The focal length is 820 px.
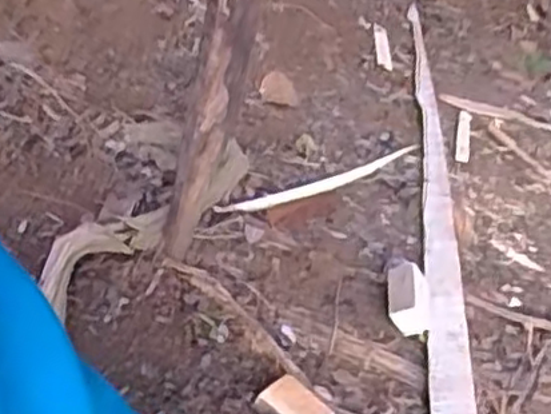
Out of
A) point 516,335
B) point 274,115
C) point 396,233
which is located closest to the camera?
point 516,335

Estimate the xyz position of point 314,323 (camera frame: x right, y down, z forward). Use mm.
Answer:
(47, 141, 989)

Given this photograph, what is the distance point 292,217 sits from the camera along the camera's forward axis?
1.15 meters

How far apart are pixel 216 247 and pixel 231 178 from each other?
0.14 meters

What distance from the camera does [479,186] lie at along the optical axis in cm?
139.1

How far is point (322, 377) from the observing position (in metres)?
0.94

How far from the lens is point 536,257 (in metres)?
1.24

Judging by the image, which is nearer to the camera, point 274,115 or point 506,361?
point 506,361

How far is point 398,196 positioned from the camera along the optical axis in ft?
4.27

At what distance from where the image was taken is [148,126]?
1117mm

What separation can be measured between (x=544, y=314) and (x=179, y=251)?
51.0cm

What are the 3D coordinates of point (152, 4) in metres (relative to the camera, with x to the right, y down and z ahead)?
(-0.237, -0.391, 1.581)

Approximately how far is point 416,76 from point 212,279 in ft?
3.15

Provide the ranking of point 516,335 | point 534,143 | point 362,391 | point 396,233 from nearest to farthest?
point 362,391 → point 516,335 → point 396,233 → point 534,143

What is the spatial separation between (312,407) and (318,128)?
2.171ft

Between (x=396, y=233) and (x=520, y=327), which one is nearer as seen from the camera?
(x=520, y=327)

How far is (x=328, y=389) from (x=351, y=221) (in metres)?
0.34

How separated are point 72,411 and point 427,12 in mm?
2335

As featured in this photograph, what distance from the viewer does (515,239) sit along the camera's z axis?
126.1cm

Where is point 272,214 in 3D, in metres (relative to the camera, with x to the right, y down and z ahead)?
(-0.003, 0.010, 1.121)

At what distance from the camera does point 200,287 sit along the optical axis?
95.8 cm

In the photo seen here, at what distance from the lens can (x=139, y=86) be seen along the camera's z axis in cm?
131.4

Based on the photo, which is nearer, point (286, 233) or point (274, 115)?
point (286, 233)
